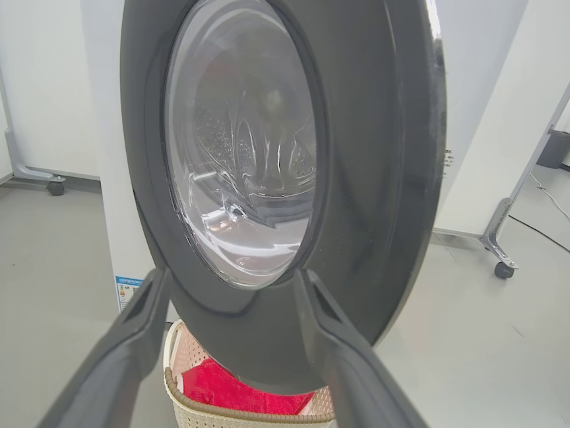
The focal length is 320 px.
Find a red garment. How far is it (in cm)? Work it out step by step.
Position in the image: (213, 388)
Edge pixels: (183, 372), (299, 412)
Size in the image = sqrt((299 - 183)**2 + (412 - 372)**2) = 123 px
Actual size ~ 19.3 cm
Depth = focal length * actual size / size in the image = 320 * 19.3 / 123 = 50.2 cm
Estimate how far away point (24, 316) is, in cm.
71.0
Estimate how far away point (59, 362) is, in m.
0.623
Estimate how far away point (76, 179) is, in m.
1.285
